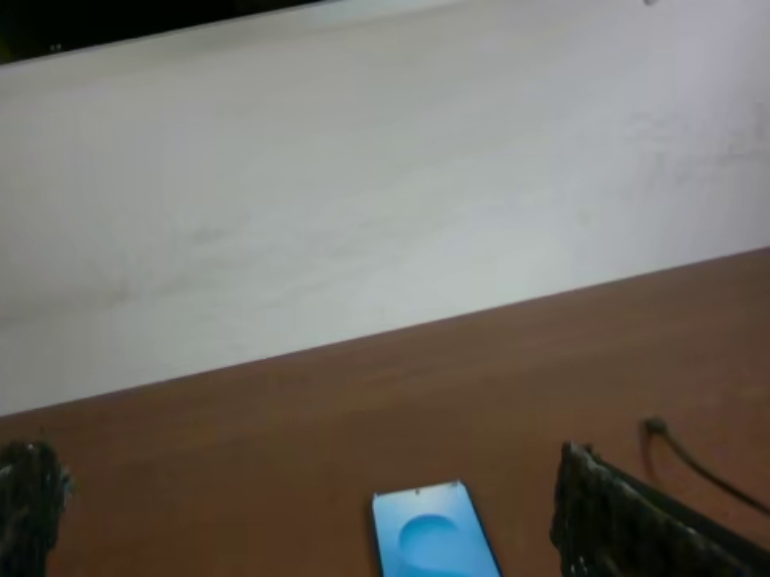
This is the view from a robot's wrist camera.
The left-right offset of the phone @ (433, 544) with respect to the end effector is 0.08 meters right.
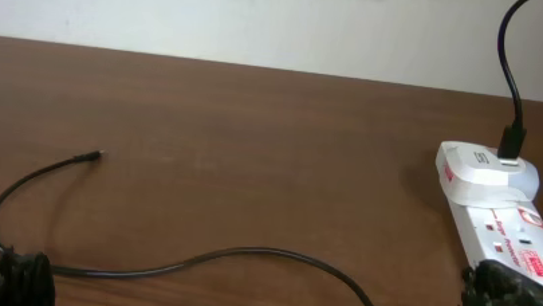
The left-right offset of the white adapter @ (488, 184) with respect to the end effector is 0.17 meters right.
